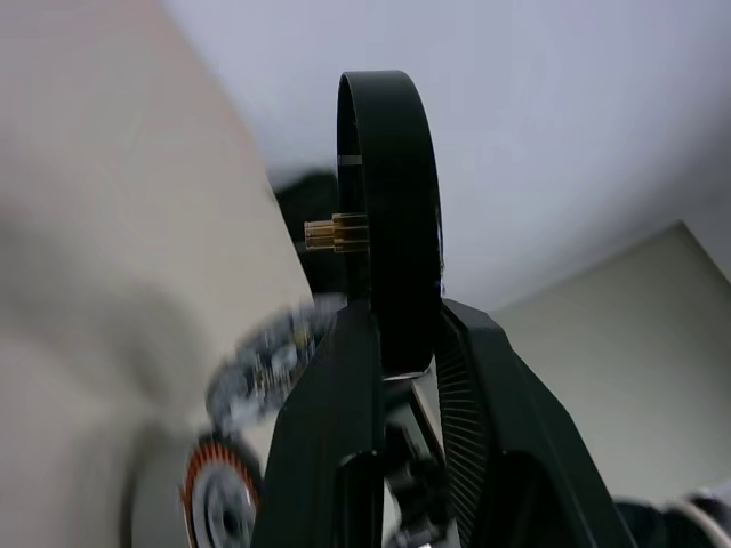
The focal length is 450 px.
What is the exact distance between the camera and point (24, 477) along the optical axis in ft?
0.495

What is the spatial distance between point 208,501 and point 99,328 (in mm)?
97

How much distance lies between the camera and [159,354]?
0.835ft

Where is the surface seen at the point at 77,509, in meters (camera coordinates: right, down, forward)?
(-0.103, 0.084, 0.164)

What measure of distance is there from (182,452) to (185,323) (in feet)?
0.380

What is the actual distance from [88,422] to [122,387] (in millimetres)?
30

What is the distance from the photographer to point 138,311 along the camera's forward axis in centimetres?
25.4

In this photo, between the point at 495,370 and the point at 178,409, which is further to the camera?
the point at 178,409

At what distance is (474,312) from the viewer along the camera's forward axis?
88mm

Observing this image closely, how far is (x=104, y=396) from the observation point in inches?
7.91

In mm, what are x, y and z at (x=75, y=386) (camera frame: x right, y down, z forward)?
(-119, 45, 188)

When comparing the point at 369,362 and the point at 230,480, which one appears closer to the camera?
the point at 369,362

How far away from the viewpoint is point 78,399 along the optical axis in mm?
186

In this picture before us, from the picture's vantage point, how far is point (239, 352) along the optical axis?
0.208m

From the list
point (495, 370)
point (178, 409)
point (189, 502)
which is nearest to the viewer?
point (495, 370)

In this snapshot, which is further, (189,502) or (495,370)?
(189,502)

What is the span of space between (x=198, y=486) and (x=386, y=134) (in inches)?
6.98

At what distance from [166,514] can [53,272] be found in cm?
11.8

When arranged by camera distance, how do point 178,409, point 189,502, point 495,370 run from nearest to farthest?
point 495,370 → point 189,502 → point 178,409

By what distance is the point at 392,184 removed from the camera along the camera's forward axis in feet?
0.291

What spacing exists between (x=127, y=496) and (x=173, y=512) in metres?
0.031

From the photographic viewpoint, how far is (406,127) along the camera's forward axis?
0.093 m

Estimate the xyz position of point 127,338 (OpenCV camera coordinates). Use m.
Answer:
(-0.121, 0.031, 0.234)
